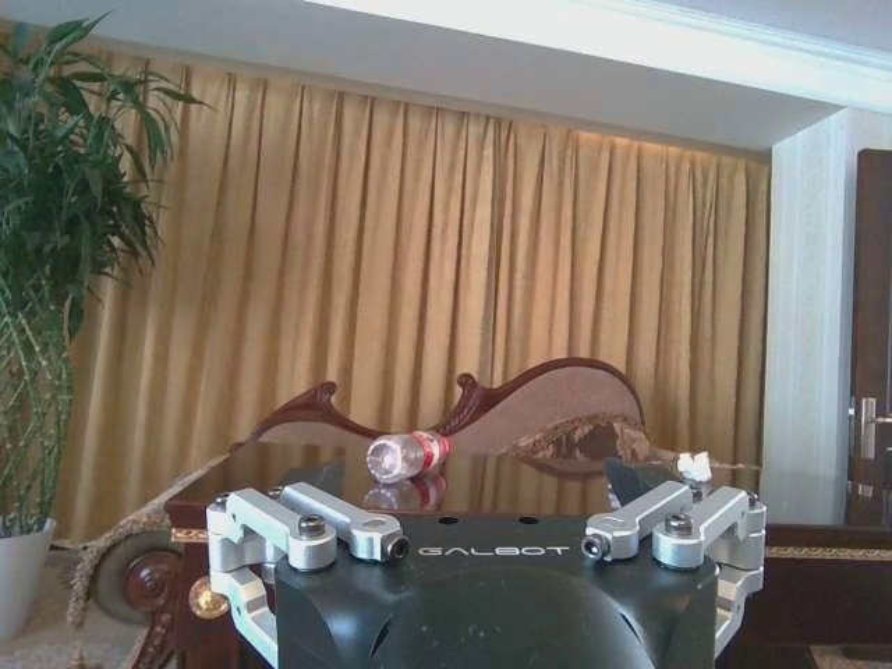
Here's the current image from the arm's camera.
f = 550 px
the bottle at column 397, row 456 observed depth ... 72.3 cm
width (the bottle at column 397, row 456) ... 5.6 cm
